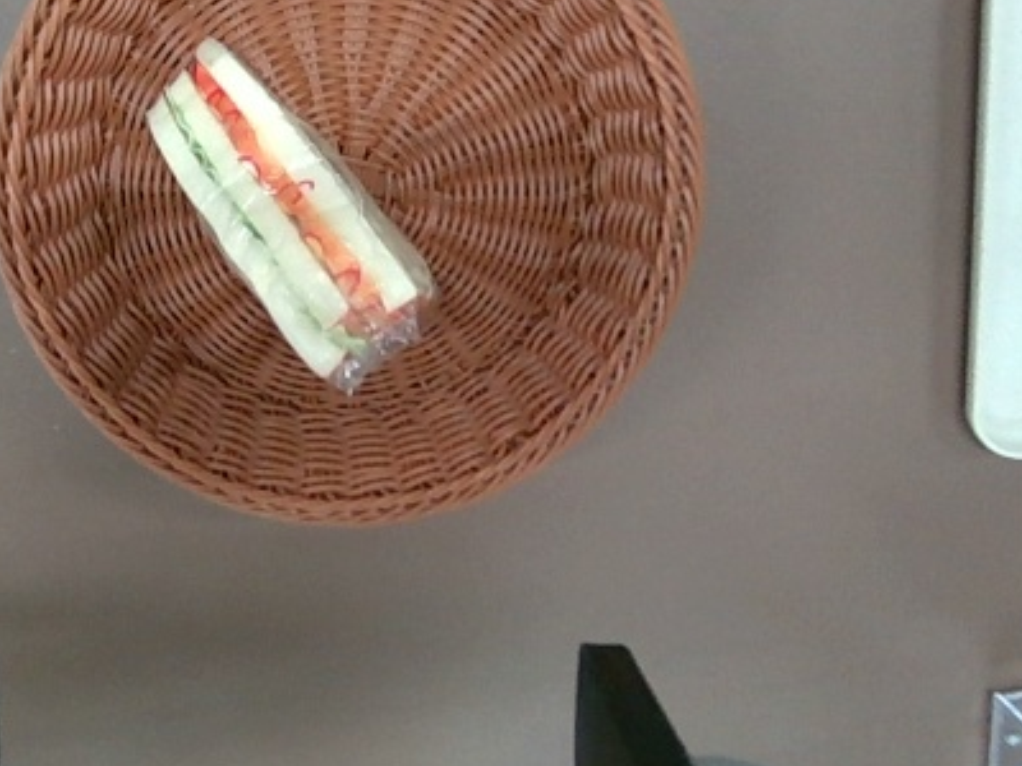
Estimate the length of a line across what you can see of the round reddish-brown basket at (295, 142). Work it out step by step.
Physical span: about 28.8 cm
Opposite edges: (29, 9), (662, 325)
Apparent span = sqrt((662 - 29)^2 + (325 - 9)^2) = 707 px
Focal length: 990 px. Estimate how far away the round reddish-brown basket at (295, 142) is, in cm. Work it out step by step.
Depth = focal length * physical span / apparent span = 990 * 28.8 / 707 = 40.3 cm
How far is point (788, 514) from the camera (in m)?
0.531
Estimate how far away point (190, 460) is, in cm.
44.7
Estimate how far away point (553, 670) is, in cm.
55.6
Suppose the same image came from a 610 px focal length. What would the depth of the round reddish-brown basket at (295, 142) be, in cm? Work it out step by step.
Depth = focal length * physical span / apparent span = 610 * 28.8 / 707 = 24.8 cm
